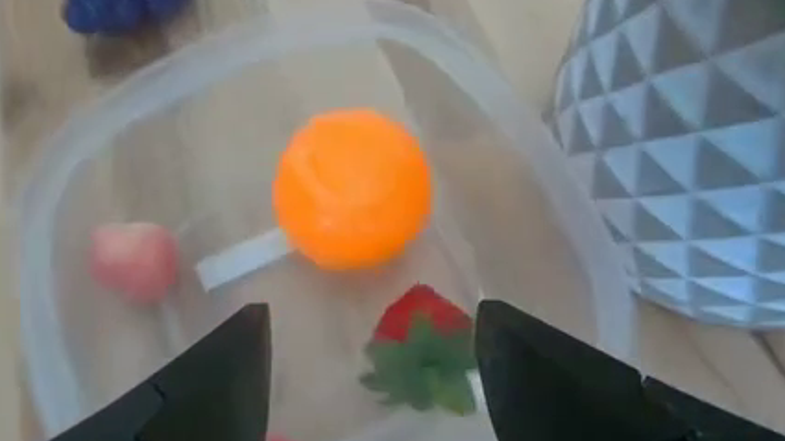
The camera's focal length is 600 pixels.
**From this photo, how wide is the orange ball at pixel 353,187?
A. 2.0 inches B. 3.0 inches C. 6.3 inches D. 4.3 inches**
A.

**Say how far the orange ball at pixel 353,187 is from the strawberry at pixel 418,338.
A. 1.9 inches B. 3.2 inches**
A.

